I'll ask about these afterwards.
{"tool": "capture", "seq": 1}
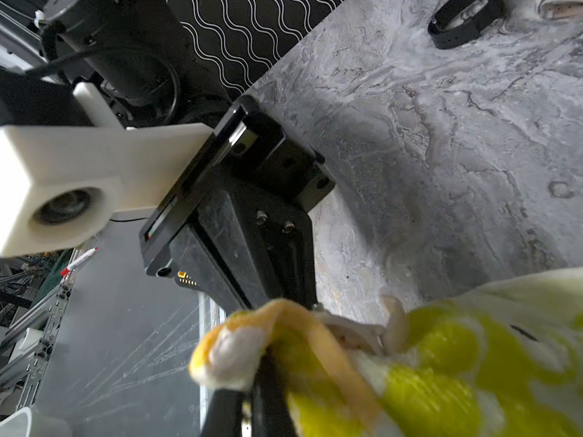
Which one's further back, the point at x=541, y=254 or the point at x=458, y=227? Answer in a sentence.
I think the point at x=458, y=227.

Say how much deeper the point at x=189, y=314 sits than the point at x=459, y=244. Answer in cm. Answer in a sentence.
My estimate is 11.6 cm.

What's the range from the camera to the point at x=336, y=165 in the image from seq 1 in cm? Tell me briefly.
34.5 cm from the camera.

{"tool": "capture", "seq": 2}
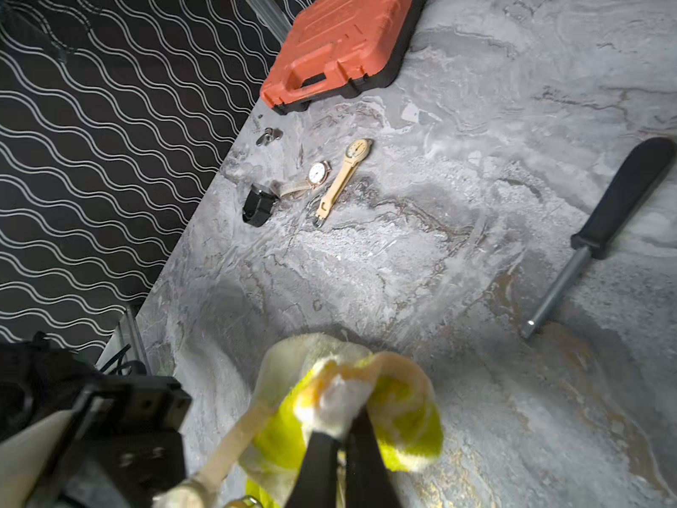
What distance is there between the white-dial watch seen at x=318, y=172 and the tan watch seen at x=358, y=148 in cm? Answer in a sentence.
It comes to 6.9 cm.

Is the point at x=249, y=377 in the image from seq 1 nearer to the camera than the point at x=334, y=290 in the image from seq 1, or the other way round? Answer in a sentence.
It looks like the point at x=249, y=377 in the image from seq 1 is nearer.

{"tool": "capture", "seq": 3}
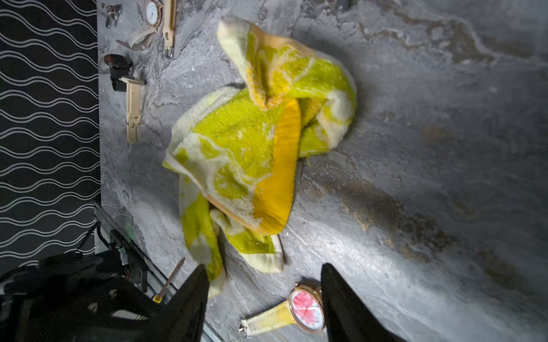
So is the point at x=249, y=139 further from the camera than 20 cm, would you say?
no

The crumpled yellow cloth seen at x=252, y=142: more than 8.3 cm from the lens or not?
yes

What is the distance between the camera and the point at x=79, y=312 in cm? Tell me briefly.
About 13.2 cm.

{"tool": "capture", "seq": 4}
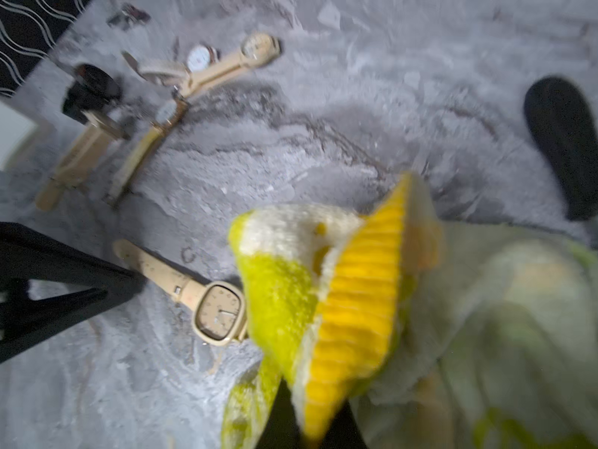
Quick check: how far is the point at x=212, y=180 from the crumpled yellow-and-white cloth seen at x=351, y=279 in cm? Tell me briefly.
Straight line: 16.8 cm.

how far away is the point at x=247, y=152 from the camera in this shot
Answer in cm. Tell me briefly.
Roughly 20.6 cm from the viewpoint.

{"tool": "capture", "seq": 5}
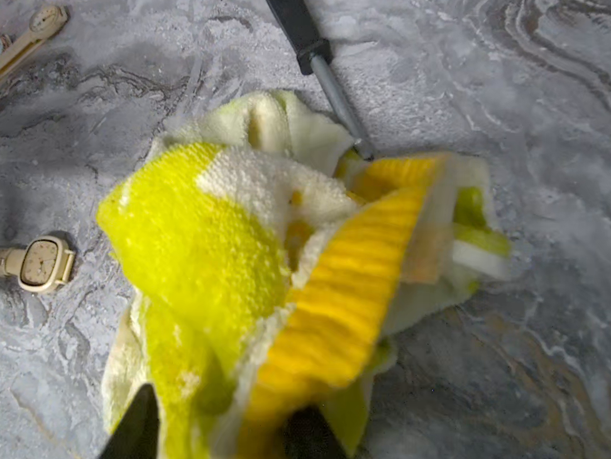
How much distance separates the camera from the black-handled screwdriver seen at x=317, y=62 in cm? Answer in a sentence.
The camera is 20.3 cm from the black-handled screwdriver seen at x=317, y=62.

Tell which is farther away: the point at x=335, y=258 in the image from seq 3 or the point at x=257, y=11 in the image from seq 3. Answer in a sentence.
The farther one is the point at x=257, y=11 in the image from seq 3.

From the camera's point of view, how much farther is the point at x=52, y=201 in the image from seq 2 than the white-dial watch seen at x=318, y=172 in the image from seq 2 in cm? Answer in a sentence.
That's about 15.8 cm.

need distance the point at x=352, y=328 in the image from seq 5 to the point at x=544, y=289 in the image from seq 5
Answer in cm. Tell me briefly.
Approximately 11.1 cm.

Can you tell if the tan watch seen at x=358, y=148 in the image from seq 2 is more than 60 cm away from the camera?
no

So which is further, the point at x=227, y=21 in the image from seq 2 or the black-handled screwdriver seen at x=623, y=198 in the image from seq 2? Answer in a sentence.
The point at x=227, y=21 in the image from seq 2 sits farther back.

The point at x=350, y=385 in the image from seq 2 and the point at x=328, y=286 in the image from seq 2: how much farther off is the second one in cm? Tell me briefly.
About 23.1 cm.

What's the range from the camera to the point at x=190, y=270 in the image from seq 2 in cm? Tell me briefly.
Estimated at 54.9 cm.

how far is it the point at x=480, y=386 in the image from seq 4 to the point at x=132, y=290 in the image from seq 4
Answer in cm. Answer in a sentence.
I'd say 22.0 cm.

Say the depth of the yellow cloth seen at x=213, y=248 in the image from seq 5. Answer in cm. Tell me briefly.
Close to 11.3 cm.

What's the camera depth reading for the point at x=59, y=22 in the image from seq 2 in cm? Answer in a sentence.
The depth is 48.5 cm.

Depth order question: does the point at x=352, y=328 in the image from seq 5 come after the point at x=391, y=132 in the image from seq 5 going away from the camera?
no

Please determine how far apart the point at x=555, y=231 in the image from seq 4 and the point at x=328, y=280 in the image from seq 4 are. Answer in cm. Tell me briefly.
Somewhere around 13.2 cm.

